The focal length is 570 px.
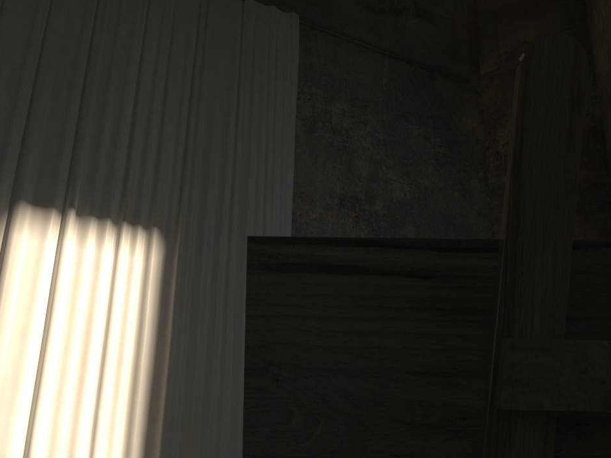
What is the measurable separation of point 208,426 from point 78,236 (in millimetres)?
2844

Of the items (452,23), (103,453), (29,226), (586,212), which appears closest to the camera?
(103,453)

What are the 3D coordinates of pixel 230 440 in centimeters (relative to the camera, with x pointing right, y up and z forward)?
(-95, -265, 685)

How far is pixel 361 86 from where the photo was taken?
1020 cm

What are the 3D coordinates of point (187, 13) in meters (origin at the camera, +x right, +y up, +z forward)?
(-1.76, 3.17, 9.00)

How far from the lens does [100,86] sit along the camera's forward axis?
7.97 metres

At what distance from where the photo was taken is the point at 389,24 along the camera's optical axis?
1108 centimetres

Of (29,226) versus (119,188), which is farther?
(119,188)

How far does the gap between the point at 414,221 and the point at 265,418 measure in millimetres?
9414

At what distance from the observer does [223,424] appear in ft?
22.4

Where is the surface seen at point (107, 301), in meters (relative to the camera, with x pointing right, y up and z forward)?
(-2.43, -0.89, 6.92)

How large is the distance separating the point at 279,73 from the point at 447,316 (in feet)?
30.4

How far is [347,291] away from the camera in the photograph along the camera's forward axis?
40 centimetres

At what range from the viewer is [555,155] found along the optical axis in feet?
1.32

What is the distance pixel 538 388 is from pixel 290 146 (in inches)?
342

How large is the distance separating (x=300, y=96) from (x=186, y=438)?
5661 mm

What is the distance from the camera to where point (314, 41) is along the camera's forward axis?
10.1 m

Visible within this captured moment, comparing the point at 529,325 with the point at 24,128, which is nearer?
the point at 529,325

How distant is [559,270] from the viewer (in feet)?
1.28

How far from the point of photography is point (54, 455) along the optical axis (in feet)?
19.6

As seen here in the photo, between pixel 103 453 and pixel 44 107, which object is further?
pixel 44 107

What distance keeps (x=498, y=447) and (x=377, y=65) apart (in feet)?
35.1

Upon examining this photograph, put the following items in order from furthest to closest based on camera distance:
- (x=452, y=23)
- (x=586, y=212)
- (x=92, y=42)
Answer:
1. (x=452, y=23)
2. (x=586, y=212)
3. (x=92, y=42)
